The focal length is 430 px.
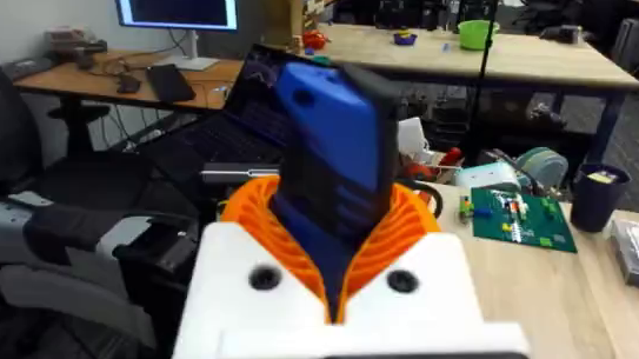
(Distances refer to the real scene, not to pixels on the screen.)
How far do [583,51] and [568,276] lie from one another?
2337 mm

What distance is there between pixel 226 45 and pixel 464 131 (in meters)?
1.526

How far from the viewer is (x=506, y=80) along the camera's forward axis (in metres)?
2.080

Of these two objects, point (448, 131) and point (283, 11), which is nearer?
point (283, 11)

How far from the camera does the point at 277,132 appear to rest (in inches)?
40.14

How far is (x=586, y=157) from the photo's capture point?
2.197 metres

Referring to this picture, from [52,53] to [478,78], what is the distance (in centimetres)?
210.6

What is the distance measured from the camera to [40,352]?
159.3 cm

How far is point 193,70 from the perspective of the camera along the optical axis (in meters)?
1.944

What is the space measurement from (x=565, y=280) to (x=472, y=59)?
1.882 m

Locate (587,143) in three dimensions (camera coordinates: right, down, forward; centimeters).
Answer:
(133.1, -18.2, 212.8)

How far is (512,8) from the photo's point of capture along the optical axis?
6.381m

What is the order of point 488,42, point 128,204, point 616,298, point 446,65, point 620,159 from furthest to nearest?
point 620,159
point 446,65
point 488,42
point 128,204
point 616,298

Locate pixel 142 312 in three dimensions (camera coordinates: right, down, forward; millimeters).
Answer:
(-165, 124, 407)

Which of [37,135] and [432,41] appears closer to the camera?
[37,135]

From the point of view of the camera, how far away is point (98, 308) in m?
0.443

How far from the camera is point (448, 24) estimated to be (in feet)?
18.251

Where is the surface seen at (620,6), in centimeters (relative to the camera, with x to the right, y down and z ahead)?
(372.4, -214.3, 523.9)

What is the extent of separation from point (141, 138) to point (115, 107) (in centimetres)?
32.0

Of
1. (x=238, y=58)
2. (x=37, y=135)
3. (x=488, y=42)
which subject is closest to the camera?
(x=37, y=135)

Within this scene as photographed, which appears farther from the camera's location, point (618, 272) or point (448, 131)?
point (448, 131)

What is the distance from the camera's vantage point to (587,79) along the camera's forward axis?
1.999m

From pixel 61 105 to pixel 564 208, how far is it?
190.0 centimetres
